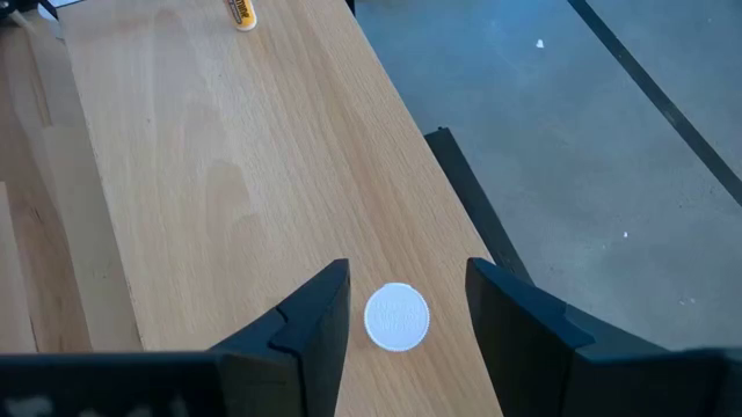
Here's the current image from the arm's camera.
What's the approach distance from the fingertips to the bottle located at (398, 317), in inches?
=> Around 1.1in
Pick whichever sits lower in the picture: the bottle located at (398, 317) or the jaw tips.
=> The bottle located at (398, 317)
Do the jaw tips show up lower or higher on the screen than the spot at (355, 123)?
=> Lower
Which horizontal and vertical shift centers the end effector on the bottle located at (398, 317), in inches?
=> Left 0.1in and down 1.4in
